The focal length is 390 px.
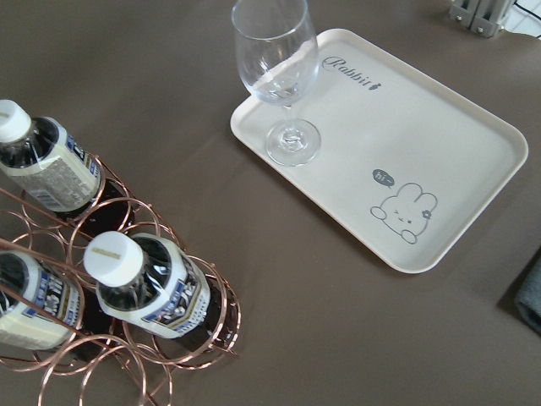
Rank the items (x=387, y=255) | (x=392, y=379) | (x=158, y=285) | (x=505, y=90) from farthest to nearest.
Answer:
(x=505, y=90)
(x=387, y=255)
(x=392, y=379)
(x=158, y=285)

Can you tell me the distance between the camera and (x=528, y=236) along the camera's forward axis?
0.410 metres

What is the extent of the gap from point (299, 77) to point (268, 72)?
2.9 centimetres

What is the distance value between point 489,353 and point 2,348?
526 millimetres

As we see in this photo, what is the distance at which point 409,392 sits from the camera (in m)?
0.370

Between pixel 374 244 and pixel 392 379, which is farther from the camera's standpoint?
pixel 374 244

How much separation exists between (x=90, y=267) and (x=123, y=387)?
0.230m

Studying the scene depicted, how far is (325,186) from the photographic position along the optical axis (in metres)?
0.466

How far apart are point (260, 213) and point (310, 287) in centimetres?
10.5

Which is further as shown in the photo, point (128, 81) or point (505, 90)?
point (128, 81)

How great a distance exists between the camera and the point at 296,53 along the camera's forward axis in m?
0.324

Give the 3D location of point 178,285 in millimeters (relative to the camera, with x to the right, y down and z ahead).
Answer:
(-66, 60, 279)

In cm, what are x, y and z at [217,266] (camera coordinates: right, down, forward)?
(-6.2, 7.5, 44.9)

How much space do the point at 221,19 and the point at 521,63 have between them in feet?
1.401

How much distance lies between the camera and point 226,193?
0.484 meters

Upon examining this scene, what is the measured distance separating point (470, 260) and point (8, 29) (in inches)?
31.59

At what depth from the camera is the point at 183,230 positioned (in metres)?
0.474

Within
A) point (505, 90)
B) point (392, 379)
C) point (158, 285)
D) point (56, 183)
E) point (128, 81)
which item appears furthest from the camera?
point (128, 81)

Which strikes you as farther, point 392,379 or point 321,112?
point 321,112

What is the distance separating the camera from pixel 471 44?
517mm

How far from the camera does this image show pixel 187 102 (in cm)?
55.2

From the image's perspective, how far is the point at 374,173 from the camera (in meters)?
0.463

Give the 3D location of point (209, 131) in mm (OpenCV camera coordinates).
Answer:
(-84, -95, 526)
